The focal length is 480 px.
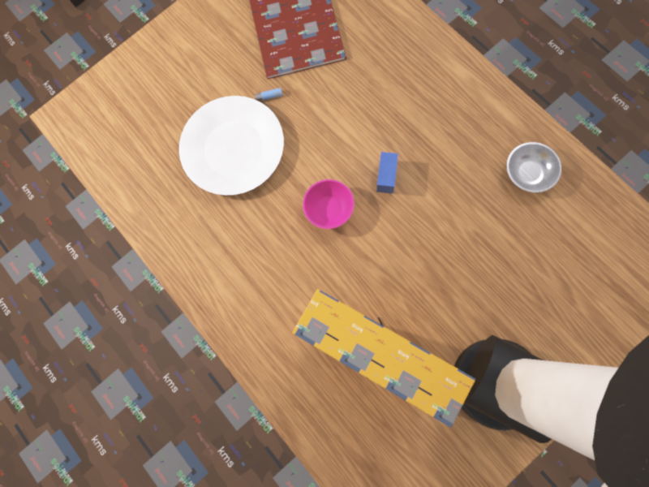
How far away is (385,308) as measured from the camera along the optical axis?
0.805 m

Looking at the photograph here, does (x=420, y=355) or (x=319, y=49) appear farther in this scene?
(x=319, y=49)

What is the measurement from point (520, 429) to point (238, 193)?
569 millimetres

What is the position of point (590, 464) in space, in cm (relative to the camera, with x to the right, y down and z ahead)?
(80.9, 67.1, 146.3)

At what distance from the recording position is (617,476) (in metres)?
0.264

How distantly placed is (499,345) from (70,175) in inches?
66.80

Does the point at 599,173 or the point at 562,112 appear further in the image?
the point at 562,112

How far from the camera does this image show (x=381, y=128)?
875 millimetres

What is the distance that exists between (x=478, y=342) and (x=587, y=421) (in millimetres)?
390

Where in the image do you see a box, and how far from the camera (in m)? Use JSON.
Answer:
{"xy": [384, 357], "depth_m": 0.515}

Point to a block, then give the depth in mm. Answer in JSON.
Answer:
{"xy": [387, 172], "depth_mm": 816}

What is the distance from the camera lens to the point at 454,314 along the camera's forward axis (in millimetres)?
795

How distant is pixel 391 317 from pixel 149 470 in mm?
1180

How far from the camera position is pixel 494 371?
622 millimetres

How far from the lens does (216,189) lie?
2.799 feet

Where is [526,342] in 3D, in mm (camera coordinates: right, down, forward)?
(326, 160, 777)

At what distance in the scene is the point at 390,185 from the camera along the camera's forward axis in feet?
2.660

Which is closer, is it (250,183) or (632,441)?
(632,441)

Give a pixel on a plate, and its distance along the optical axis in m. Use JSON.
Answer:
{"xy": [231, 145], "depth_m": 0.885}

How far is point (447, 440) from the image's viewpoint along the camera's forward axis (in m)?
0.755

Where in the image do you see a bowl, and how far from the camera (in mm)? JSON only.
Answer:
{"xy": [534, 167], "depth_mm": 834}
